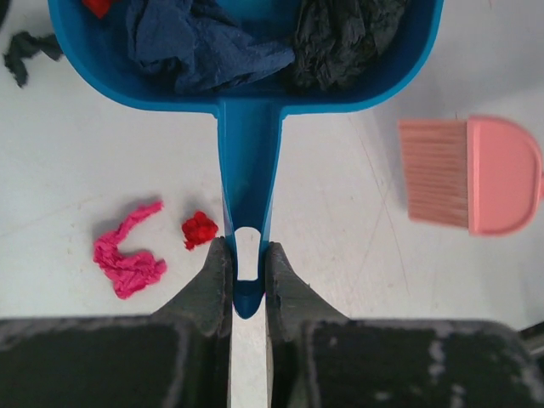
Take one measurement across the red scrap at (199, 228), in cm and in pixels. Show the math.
Actual size ~ 3.5 cm
Opposite edges: (184, 243), (210, 219)
Size in pixels = sqrt((210 - 184)**2 + (243 - 219)**2) = 35 px
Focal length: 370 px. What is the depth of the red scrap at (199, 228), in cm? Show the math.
Distance = focal length * actual size / size in pixels = 370 * 3.5 / 35 = 37.0 cm
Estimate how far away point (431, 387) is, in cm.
3.0
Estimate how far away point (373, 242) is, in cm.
40.7
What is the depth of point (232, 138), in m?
0.12
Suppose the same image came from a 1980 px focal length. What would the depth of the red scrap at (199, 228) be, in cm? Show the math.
Distance = focal length * actual size / size in pixels = 1980 * 3.5 / 35 = 198.0 cm
